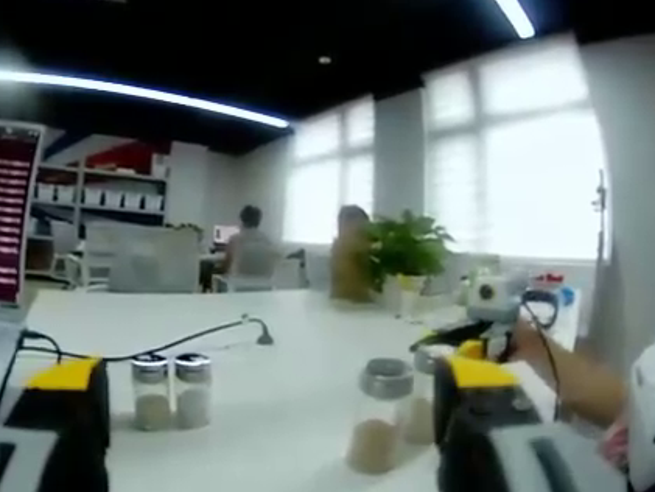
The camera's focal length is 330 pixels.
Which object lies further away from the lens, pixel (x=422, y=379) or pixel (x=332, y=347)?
pixel (x=332, y=347)
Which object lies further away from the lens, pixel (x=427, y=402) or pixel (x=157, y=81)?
pixel (x=157, y=81)
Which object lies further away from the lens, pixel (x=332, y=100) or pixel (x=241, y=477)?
pixel (x=332, y=100)
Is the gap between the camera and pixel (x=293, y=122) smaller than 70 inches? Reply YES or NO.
NO
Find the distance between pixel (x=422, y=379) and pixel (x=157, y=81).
~165.9 inches
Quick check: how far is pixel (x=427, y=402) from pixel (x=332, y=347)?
~15.4 inches
